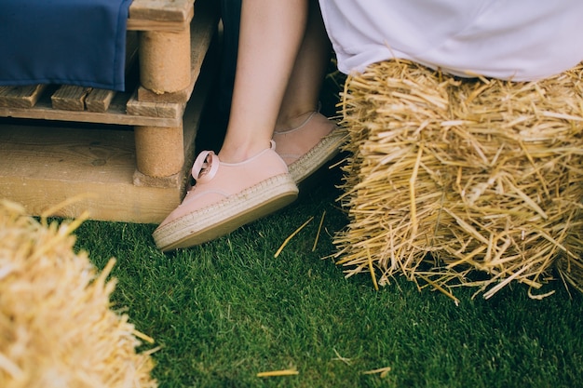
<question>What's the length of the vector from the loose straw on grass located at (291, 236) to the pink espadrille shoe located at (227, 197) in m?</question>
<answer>0.13 metres</answer>
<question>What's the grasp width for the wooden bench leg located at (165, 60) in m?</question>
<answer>0.09 metres</answer>
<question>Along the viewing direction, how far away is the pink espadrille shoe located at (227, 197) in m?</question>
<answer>1.52 metres</answer>
